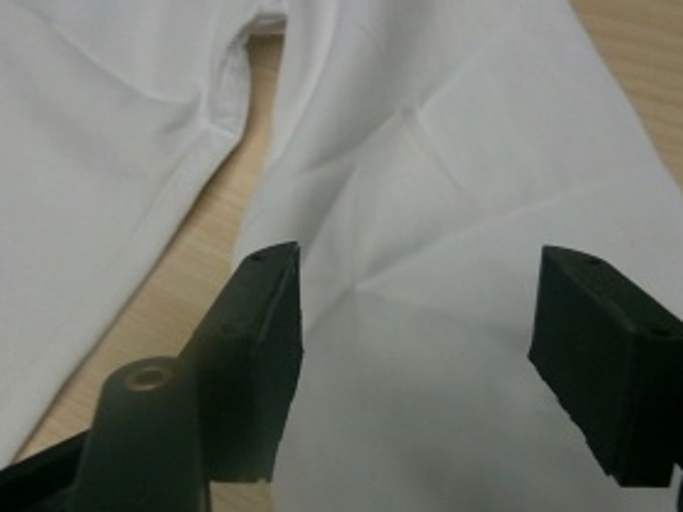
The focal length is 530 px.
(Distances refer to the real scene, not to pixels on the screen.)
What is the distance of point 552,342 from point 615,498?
0.154 feet

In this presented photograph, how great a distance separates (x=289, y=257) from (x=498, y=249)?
68 mm

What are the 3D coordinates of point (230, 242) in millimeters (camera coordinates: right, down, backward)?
(-31, -4, -152)

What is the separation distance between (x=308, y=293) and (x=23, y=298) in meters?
0.079

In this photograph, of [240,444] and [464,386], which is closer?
[240,444]

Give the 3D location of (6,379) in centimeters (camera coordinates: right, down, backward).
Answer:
(-8.4, 3.1, -13.8)

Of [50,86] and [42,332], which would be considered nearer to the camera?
[42,332]

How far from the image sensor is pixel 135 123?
17.7cm

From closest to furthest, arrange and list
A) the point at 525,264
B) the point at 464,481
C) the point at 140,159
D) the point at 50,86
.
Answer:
1. the point at 464,481
2. the point at 525,264
3. the point at 140,159
4. the point at 50,86

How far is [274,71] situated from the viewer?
0.601 ft

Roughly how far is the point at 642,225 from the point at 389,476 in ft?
0.306

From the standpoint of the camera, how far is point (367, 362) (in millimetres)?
129

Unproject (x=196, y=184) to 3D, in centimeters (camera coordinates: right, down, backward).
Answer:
(-4.3, -2.2, -16.2)

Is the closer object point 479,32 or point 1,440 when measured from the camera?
point 1,440

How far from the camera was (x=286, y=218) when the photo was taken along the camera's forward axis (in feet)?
0.500

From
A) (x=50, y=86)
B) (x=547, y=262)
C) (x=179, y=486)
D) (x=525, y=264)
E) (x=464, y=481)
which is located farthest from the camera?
(x=50, y=86)

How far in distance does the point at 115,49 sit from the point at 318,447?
6.35 inches

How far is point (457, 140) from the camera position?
0.159 metres

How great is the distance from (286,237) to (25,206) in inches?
3.25

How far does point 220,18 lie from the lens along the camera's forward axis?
0.201 m

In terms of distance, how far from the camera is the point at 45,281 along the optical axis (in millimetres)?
151

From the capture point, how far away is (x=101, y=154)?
0.172 meters

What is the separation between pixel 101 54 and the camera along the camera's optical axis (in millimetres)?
197
